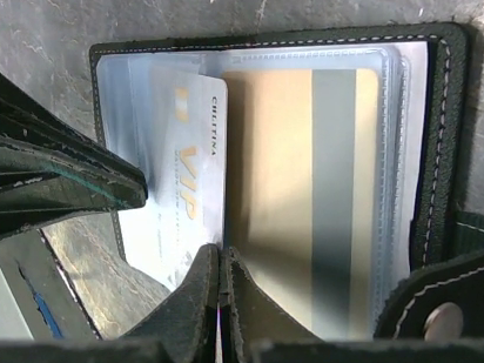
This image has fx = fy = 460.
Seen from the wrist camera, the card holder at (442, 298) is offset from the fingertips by 3.9 cm right.
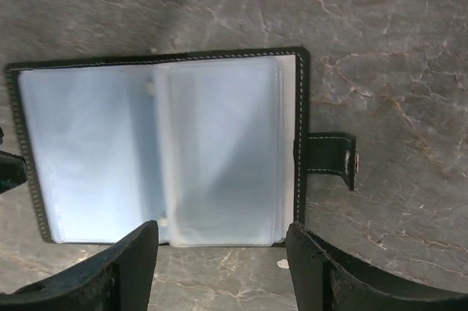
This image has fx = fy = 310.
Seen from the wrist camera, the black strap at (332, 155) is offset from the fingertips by 5.8 cm right.
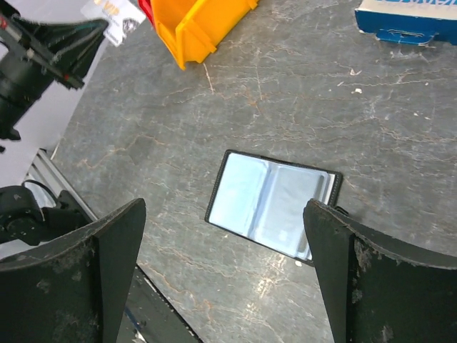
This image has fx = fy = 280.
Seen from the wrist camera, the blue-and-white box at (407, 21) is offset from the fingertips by 18.3 cm right.
